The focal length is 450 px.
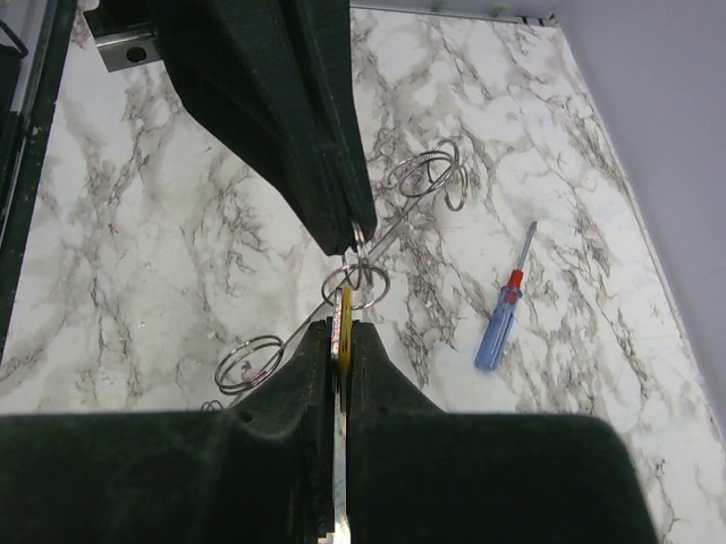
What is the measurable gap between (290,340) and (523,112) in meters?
0.453

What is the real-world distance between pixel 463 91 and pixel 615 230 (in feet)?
0.904

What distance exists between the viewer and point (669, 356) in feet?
1.656

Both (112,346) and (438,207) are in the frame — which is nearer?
(112,346)

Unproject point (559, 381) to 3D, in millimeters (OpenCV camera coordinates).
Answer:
(205, 112, 468)

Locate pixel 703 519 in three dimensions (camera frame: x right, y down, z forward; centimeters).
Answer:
(33.5, 24.3, 43.7)

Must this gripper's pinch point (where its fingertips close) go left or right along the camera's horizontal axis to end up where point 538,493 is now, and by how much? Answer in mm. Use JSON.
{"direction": "right", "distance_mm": 18}

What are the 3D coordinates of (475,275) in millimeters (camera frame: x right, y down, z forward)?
(123, 1, 501)

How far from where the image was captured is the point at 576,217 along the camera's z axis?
56.2cm

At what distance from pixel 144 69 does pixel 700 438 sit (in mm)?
763

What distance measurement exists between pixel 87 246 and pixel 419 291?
1.115ft

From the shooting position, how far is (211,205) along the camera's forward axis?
47.9 cm

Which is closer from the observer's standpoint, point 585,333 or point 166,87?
point 585,333

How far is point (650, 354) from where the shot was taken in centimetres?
50.1

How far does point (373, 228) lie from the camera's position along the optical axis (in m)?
0.133

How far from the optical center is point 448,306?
48.0 centimetres

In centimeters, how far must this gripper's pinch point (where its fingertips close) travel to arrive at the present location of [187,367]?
31.2

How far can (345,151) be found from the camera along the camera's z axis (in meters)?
0.121

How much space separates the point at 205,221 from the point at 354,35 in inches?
13.91

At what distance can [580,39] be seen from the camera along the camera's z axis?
2.264 feet

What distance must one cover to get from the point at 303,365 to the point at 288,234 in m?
0.393

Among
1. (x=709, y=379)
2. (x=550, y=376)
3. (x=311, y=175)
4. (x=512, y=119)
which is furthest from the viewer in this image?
(x=512, y=119)

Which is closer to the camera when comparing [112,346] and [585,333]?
[112,346]

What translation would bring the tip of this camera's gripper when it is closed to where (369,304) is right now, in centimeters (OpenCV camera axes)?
(0.9, 1.0, 30.5)

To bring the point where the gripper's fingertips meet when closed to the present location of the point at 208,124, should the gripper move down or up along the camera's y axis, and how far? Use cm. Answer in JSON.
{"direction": "up", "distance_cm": 6.9}

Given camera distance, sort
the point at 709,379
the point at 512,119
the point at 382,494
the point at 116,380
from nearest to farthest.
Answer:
the point at 382,494
the point at 116,380
the point at 709,379
the point at 512,119

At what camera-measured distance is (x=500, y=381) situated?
1.498 ft
